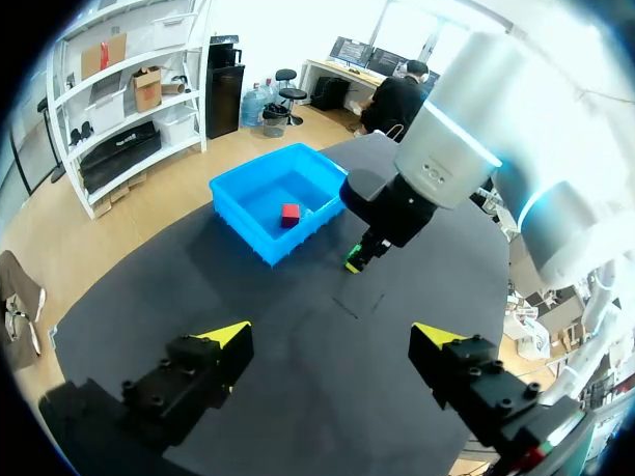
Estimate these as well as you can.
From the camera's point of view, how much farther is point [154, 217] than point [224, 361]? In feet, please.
Point [154, 217] is 3.4 feet farther back.
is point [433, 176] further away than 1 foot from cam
No.
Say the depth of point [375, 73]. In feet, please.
Estimated at 6.9 feet.
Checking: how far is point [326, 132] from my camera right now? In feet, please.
Roughly 7.3 feet.
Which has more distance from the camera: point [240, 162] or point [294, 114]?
Probably point [294, 114].
